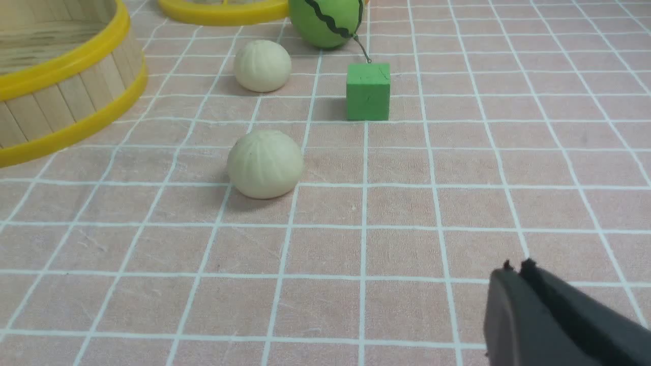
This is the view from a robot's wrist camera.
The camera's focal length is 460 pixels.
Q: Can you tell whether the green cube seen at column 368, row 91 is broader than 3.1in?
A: no
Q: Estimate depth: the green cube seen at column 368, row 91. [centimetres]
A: approximately 38cm
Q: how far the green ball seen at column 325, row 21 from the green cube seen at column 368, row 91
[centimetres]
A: approximately 12cm
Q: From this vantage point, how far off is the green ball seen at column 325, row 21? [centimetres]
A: approximately 45cm
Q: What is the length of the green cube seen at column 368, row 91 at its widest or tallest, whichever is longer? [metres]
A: approximately 0.05m
